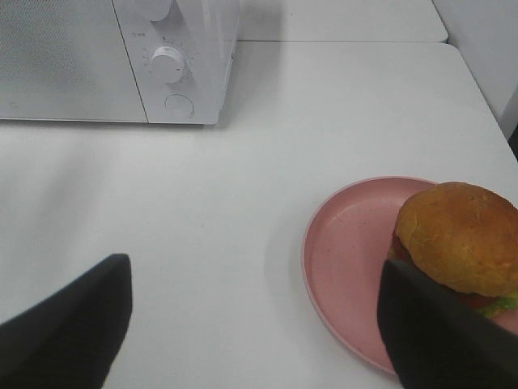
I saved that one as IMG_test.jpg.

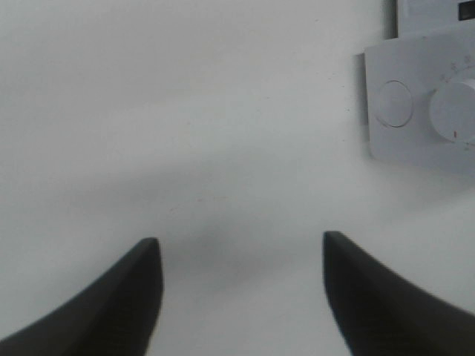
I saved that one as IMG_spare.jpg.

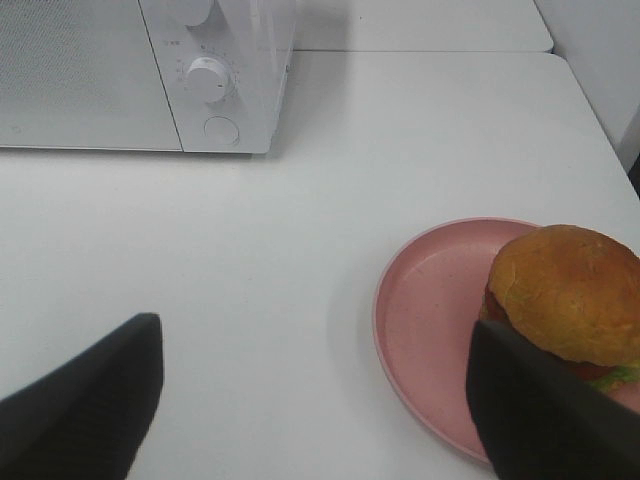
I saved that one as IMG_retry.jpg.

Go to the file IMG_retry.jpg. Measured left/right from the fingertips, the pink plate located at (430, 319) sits 90 mm right.
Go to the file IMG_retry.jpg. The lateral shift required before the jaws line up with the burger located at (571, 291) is 142 mm right.
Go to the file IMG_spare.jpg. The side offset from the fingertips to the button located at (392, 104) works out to 117 mm right.
